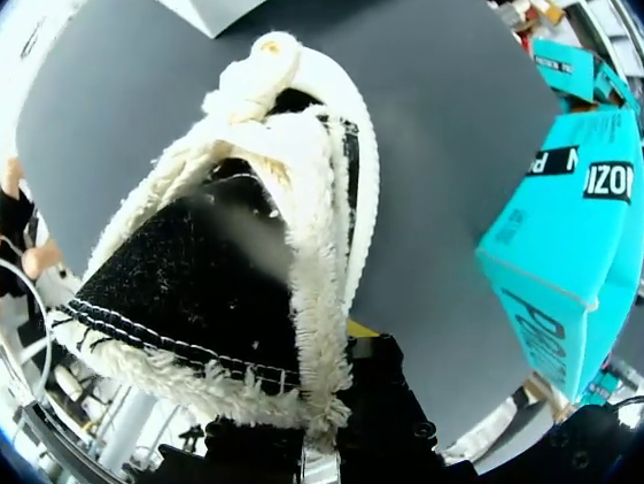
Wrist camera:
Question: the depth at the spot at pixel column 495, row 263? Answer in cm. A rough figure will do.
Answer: 20 cm.

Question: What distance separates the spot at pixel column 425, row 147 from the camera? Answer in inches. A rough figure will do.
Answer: 8 in.

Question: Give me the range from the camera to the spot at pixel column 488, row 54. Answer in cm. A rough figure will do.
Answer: 18 cm.

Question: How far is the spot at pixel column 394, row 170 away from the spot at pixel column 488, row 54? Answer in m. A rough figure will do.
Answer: 0.22 m.

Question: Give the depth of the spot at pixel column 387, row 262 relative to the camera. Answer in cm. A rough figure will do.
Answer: 23 cm.

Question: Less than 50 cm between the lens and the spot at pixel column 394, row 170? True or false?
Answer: True.

